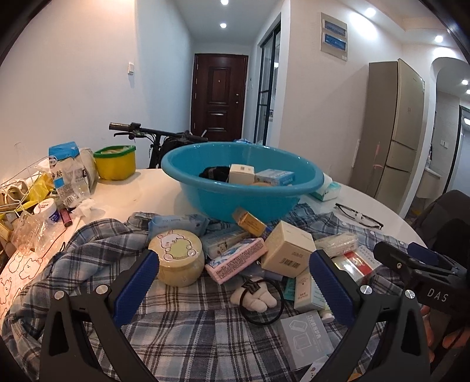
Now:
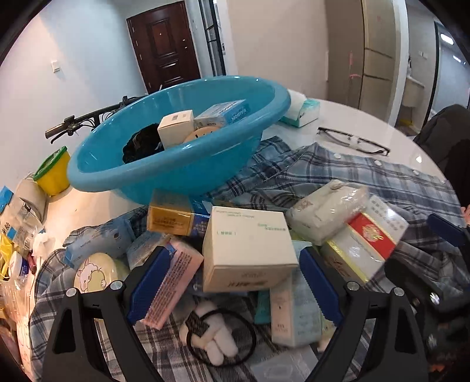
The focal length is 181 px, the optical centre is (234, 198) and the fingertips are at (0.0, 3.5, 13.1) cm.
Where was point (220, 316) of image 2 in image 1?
[267, 284]
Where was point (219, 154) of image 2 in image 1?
[272, 200]
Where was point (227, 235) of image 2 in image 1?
[289, 232]
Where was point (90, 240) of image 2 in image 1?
[180, 219]
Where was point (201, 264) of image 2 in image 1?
[266, 251]
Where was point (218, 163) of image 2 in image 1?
[270, 206]
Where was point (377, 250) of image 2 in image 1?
[360, 270]
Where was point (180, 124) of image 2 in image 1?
[246, 174]
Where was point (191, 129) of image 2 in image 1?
[252, 180]
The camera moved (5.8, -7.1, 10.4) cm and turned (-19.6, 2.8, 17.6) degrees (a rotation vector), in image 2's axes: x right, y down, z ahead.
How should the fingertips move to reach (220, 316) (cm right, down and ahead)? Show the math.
In image 1: (267, 284)
Lens distortion: too large to triangulate
Estimated depth ≈ 11.5 cm
Right of the camera ≈ -1.0 cm
Down from the camera ≈ 8.9 cm
From the fingertips = (right, down, depth) − fingertips = (-1.0, 8.9, 11.5) − (0.0, 3.5, 13.1) = (-1.0, 5.4, -1.6) cm
If I closed now, would that point be between the fingertips? no
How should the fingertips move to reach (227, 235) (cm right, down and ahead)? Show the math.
In image 1: (289, 232)
Lens distortion: small
Without the rotation = (289, 232) rotated by (19.6, -2.8, -17.6) degrees = (278, 153)
Disparity in y = 153 − 235 = -82 px
Pixels from centre = 153 − 198 = -45 px
Depth = (focal length × move down − pixels from centre × move ahead) ÷ disparity = (181 × (-7.1) − (-45) × 10.4) ÷ (-82) = (-1285.1 − (-468)) ÷ (-82) = -817.1 ÷ (-82) = 10.0 cm
Right of the camera = (x − centre x) × depth ÷ focal length = (227 − 234) × 10.0 ÷ 181 = -0.4 cm
Down from the camera = (y − centre y) × depth ÷ focal length = (235 − 198) × 10.0 ÷ 181 = 2.0 cm
From the fingertips = (right, down, depth) − fingertips = (-0.4, 2.0, 10.0) − (0.0, 3.5, 13.1) = (-0.4, -1.5, -3.1) cm
If I closed now, would that point be between the fingertips? no
